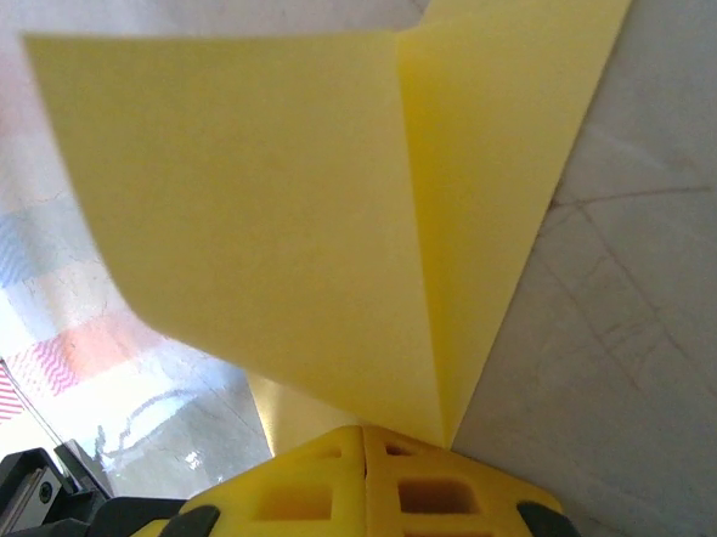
<question>which is nearer, the spot at pixel <400, 495> or the spot at pixel <565, 40></question>
<answer>The spot at pixel <565, 40>.</answer>
<question>Does the gap between the lens and the paper near <255, 212> exceed 40 mm? True or false?</question>
<answer>True.</answer>
<question>For this image, determine the depth of the spot at pixel <438, 173>. Give it in millimeters. Roughly is fine.</question>
<answer>Approximately 59 mm.</answer>
